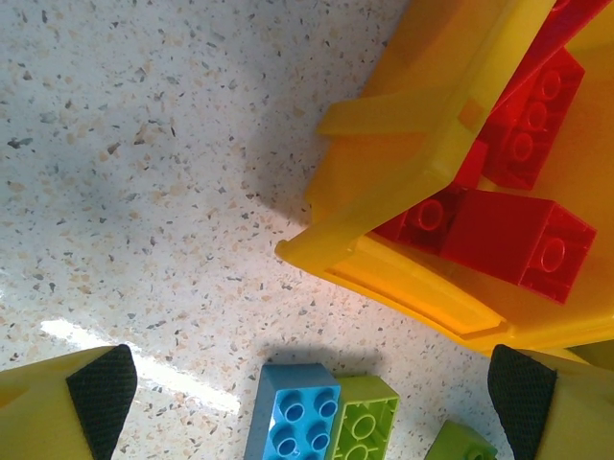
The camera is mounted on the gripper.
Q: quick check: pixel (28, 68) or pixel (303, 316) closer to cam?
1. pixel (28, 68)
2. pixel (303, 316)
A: 1. pixel (28, 68)
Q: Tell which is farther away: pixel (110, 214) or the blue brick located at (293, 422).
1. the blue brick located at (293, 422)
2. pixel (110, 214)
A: 1. the blue brick located at (293, 422)
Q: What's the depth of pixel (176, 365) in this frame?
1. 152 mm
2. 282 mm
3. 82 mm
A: 1. 152 mm
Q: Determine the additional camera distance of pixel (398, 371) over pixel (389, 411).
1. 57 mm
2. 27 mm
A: 2. 27 mm
